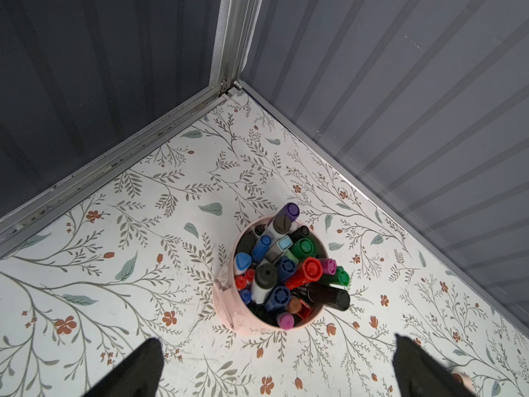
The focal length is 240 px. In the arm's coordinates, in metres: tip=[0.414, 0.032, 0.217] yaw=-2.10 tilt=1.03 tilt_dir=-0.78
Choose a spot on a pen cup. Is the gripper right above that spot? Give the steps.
Pen cup: pixel (246, 319)
Where the gripper would land: (204, 352)
Gap right in the image ~ 0.017 m
Gap up in the image ~ 0.022 m
Image right, in the arm's axes = (cos(yaw), sin(yaw)) = (cos(-2.10), sin(-2.10)) = (-0.505, -0.863)
Image up, in the arm's axes = (-sin(yaw), cos(yaw)) = (0.863, -0.505)
Move = gap right * image right + gap up * image up = 0.017 * (-0.505, -0.863) + 0.022 * (0.863, -0.505) = (0.010, -0.026) m
Target = tip + move = (0.414, 0.032) + (0.010, -0.026) = (0.424, 0.006) m
Length of the move = sqrt(0.010**2 + (-0.026)**2) = 0.028 m
Lined up (within 0.02 m)? 0.028 >= 0.02, so no
